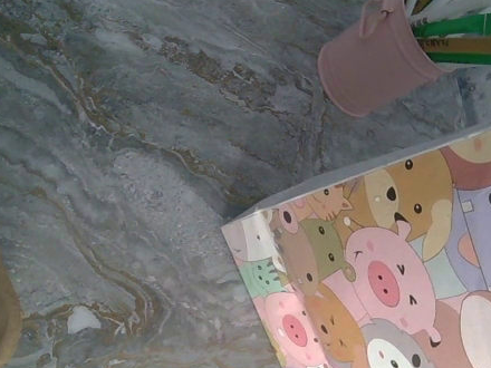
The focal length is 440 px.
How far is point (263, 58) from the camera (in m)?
0.436
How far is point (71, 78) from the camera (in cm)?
32.2
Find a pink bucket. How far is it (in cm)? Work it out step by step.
Location: (375, 63)
Endpoints: (359, 20), (398, 96)
Size in pixels = sqrt((398 - 359)^2 + (96 - 20)^2) = 85 px
True size: about 8.6 cm
Distance from the camera = focal length * true size / size in pixels = 440 * 8.6 / 85 = 44.5 cm
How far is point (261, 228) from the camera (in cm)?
32.8
